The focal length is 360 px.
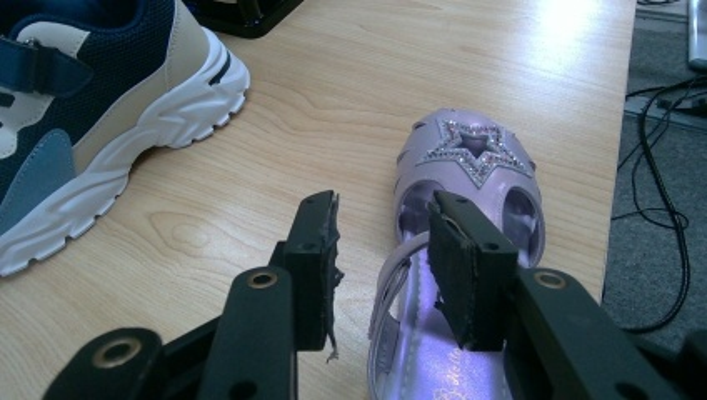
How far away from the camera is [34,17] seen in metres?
0.167

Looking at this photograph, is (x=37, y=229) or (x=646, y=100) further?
(x=646, y=100)

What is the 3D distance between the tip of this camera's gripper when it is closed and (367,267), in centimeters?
7.7

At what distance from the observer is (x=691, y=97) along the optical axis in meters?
1.070

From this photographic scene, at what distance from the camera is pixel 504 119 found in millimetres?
239

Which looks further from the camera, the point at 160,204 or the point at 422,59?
the point at 422,59

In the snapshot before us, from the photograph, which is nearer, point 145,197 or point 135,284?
point 135,284

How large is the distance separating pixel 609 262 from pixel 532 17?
734mm

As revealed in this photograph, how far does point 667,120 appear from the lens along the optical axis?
1036 mm

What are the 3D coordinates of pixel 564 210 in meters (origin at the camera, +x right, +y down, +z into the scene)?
(0.115, 0.006, 0.195)

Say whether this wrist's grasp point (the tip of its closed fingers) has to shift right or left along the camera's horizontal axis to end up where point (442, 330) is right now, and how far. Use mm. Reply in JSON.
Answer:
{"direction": "right", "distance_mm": 28}

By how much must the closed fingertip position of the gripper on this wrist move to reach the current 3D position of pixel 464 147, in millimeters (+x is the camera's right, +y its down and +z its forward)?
(41, -30, 49)

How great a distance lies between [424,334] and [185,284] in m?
0.121

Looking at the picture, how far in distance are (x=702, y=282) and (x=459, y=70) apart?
882 millimetres

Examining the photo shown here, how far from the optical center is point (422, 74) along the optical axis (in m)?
0.272

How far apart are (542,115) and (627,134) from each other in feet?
3.382

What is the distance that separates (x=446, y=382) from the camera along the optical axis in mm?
136

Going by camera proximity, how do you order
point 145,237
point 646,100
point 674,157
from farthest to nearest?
1. point 646,100
2. point 674,157
3. point 145,237

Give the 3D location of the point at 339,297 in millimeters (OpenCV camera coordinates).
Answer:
(-6, 48, 176)

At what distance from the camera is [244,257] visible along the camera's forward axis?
0.192 metres

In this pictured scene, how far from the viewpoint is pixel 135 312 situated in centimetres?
17.8

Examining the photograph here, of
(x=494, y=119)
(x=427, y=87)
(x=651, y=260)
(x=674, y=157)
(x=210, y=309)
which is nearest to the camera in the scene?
(x=210, y=309)

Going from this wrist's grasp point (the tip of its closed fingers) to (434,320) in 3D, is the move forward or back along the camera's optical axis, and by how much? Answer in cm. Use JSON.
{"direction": "forward", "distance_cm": 3.9}

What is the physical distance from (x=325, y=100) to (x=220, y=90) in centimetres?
7.2

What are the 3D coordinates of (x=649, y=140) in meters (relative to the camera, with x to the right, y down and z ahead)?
(0.827, -0.163, 1.001)

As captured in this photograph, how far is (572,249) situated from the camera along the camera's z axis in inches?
7.17

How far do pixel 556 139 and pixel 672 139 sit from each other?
1.090 metres
